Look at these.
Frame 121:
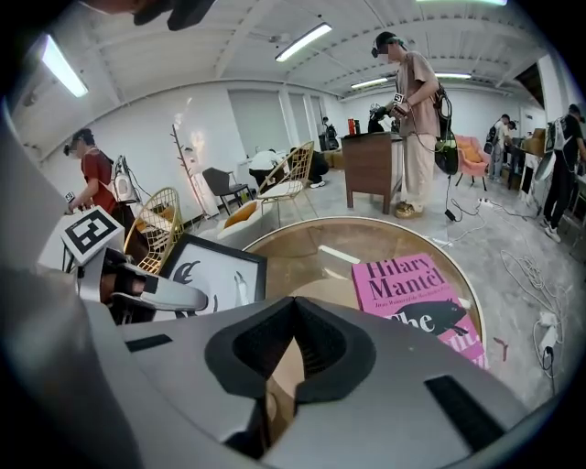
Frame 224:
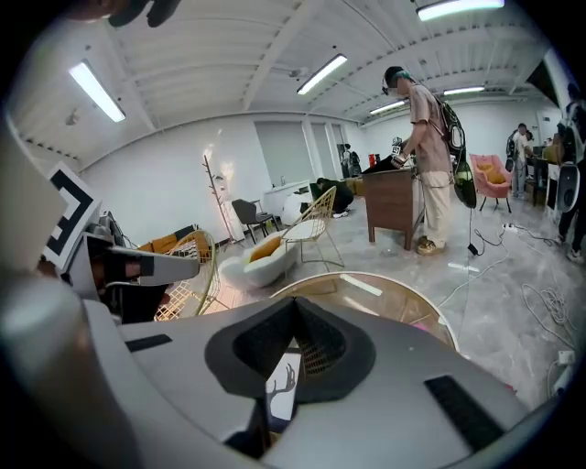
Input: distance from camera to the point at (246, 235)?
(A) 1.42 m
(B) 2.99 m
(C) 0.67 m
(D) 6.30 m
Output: (B) 2.99 m
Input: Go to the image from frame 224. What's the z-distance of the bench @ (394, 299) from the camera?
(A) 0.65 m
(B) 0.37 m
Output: (B) 0.37 m
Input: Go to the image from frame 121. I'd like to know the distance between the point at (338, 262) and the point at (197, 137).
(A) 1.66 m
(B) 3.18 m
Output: (B) 3.18 m
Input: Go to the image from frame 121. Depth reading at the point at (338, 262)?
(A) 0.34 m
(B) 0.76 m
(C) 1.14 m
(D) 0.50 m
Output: (D) 0.50 m
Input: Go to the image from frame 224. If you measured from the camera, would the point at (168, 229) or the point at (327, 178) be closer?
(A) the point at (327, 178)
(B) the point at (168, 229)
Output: (B) the point at (168, 229)
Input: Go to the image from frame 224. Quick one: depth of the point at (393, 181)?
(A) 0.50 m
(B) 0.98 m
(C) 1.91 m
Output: (B) 0.98 m
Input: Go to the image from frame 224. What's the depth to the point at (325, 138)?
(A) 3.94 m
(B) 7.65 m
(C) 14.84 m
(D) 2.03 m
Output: (A) 3.94 m
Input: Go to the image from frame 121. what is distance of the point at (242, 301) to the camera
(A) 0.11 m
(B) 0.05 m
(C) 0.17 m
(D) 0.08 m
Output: (C) 0.17 m
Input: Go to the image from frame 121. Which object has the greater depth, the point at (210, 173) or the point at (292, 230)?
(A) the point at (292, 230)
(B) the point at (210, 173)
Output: (B) the point at (210, 173)
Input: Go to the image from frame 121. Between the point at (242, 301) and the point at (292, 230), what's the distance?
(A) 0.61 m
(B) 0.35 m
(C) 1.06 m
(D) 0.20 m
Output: (B) 0.35 m
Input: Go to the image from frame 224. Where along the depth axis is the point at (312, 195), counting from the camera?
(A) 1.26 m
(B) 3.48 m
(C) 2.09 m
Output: (B) 3.48 m
